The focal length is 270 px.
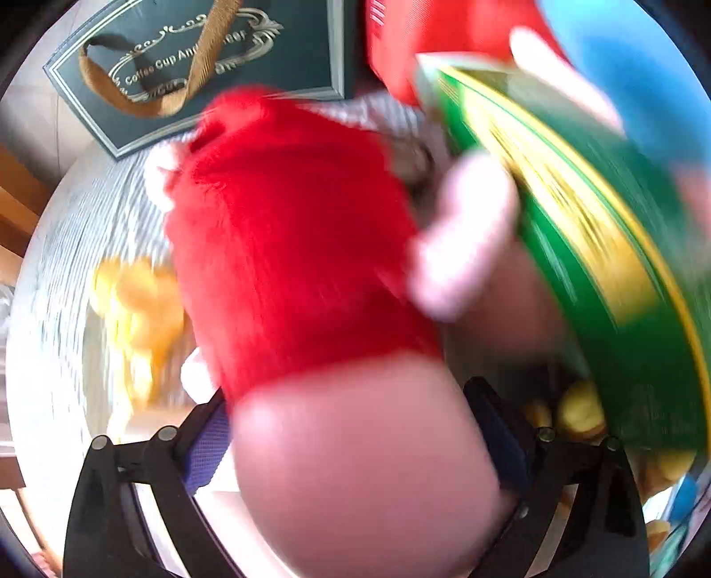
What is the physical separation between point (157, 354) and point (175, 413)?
1.44 inches

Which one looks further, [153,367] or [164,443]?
[153,367]

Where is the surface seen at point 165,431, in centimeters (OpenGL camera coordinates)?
(-6.1, -4.2, -6.5)

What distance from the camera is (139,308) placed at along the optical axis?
0.130m

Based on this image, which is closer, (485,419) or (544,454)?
(544,454)

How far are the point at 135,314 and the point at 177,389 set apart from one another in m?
0.054

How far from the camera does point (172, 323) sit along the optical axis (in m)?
0.135

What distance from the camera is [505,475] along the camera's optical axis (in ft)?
0.200

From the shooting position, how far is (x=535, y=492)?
0.041 m

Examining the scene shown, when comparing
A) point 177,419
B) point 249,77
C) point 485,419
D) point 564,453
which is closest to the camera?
point 564,453

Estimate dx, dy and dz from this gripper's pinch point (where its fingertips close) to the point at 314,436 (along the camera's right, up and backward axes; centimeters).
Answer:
(-1.0, -0.1, 6.6)

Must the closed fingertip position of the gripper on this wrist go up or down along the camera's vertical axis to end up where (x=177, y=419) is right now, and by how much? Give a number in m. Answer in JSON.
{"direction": "down", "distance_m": 0.030}

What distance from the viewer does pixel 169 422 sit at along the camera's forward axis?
115mm

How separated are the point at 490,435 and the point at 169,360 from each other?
163mm

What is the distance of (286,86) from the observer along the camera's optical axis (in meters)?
0.186

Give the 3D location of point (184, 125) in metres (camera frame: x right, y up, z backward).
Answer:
(-0.160, 0.165, -0.181)

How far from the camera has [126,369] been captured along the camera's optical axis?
0.392 ft

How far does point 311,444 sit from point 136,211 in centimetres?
22.2

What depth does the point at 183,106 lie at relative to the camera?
0.582ft

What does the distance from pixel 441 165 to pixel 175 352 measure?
0.207 meters

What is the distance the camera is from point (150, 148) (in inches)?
7.01

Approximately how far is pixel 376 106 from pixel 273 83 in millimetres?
99

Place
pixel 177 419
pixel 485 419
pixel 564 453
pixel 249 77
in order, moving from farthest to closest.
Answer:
pixel 249 77, pixel 177 419, pixel 485 419, pixel 564 453

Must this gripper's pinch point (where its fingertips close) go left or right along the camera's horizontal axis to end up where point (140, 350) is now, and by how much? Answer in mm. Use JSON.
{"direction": "left", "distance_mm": 128}

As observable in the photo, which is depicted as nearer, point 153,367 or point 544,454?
point 544,454

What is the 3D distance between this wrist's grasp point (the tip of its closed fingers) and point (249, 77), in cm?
25.0

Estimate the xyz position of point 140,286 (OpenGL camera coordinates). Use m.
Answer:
(-0.136, 0.009, -0.135)
